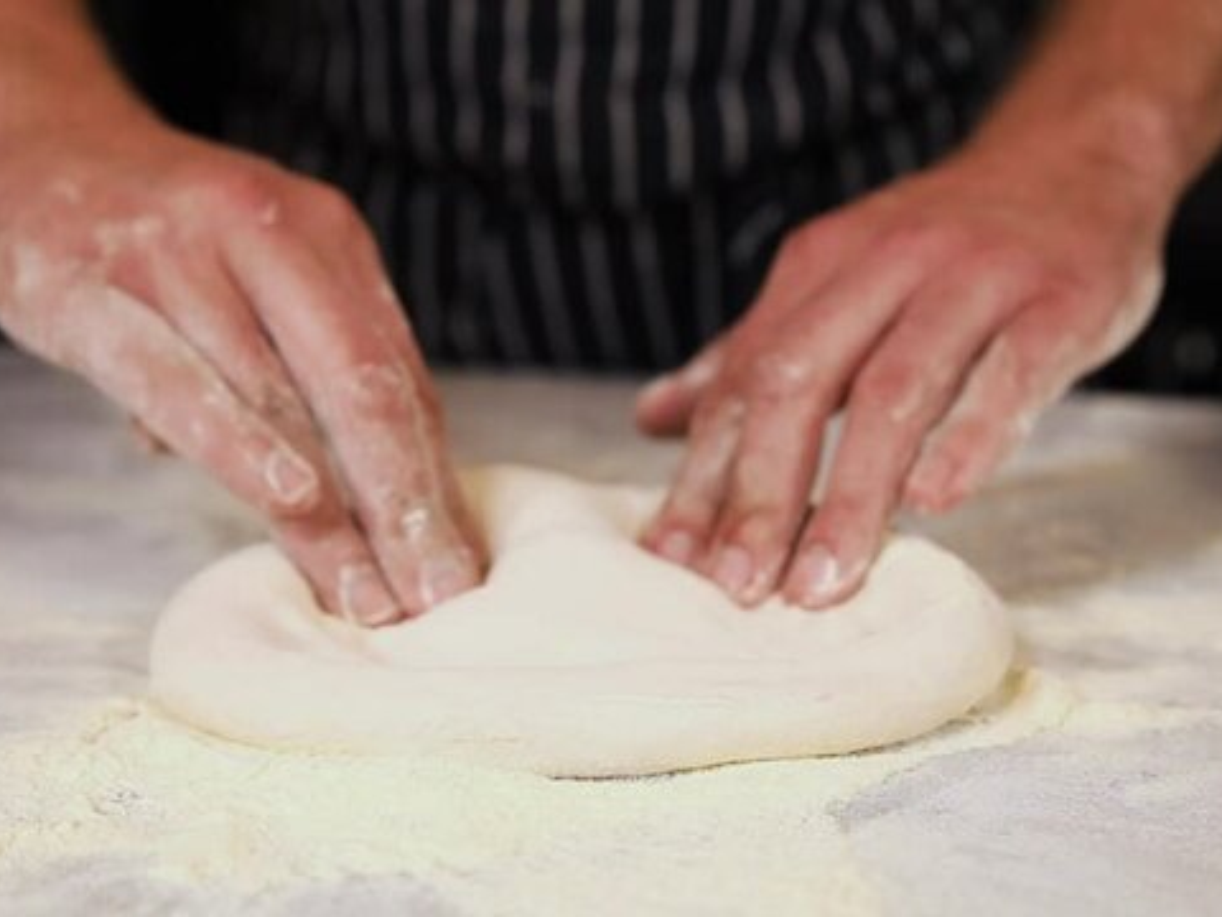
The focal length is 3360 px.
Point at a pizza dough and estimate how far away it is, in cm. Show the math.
Location: (579, 650)
Opposite edges: (151, 650), (1006, 650)
Span in pixels = 1006 - 151 = 855 px
Physical span ~ 22.0 cm
Depth = focal length * physical span / span in pixels = 3360 * 22.0 / 855 = 86.5 cm
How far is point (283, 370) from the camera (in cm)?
91.8
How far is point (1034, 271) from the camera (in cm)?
96.7
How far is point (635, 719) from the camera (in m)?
0.829
